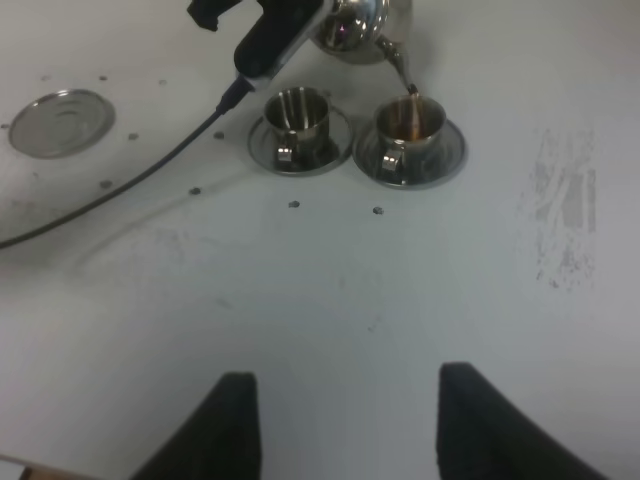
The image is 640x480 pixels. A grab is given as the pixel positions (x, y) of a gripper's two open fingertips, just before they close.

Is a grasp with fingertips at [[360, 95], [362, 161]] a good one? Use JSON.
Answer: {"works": false, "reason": "slips"}

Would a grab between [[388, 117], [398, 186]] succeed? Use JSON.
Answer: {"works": true}

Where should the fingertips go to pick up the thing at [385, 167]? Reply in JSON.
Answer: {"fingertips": [[357, 166], [462, 153]]}

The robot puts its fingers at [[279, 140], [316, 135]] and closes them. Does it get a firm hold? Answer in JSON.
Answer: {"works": false, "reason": "too_narrow"}

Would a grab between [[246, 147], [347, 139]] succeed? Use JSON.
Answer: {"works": true}

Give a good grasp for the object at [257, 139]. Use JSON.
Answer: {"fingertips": [[249, 145], [346, 130]]}

